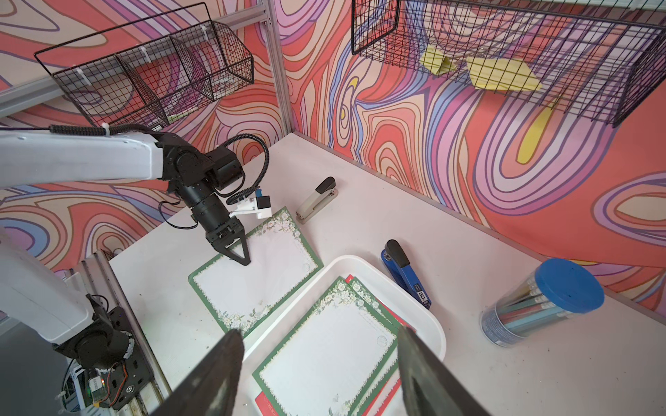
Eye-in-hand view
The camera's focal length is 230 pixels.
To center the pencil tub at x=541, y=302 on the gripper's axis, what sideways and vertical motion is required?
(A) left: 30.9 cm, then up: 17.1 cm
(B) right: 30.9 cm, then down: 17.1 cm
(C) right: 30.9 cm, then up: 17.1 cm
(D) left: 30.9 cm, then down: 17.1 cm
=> B
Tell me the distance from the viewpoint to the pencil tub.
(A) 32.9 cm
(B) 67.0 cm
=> A
